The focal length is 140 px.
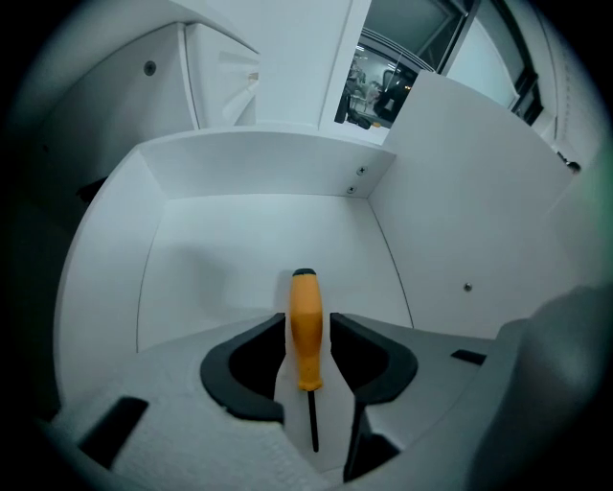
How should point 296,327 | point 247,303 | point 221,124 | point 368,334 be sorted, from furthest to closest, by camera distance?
1. point 221,124
2. point 247,303
3. point 296,327
4. point 368,334

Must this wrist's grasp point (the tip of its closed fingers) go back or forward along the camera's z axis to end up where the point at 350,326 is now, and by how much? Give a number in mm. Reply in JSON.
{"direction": "back", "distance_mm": 36}

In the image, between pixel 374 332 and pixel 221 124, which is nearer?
pixel 374 332

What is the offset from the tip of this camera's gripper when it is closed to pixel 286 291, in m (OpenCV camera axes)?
(-0.026, -0.009, 0.021)

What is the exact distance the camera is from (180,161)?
110mm

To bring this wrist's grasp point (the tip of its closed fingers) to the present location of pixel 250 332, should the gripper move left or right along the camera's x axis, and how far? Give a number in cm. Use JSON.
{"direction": "left", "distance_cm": 3.7}

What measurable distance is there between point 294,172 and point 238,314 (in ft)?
0.511

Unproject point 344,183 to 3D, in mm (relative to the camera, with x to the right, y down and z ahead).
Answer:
(50, -78, 178)

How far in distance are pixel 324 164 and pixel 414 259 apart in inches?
5.65

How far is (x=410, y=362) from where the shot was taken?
1.48 inches

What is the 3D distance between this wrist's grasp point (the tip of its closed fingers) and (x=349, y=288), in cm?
4.9

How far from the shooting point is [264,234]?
15.2cm

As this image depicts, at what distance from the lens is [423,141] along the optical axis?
0.339ft

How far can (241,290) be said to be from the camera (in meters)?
0.123

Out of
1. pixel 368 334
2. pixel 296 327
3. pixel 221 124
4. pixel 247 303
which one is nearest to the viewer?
pixel 368 334

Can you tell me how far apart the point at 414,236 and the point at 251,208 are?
185 mm

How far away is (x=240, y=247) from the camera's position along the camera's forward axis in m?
0.141

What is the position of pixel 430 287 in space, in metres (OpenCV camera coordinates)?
(0.122, 0.043, 0.113)

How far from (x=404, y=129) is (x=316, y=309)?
8.15 inches

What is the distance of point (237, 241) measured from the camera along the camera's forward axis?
14.3 cm

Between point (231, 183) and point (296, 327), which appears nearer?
point (296, 327)

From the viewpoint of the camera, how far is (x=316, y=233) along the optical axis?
0.164m

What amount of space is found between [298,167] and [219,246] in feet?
0.392

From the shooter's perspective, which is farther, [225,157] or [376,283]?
[376,283]

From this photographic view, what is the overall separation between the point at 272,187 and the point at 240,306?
0.135 metres

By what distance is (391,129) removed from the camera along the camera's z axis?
0.455ft

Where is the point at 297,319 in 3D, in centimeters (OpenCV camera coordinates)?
(-0.6, 5.6, 9.8)
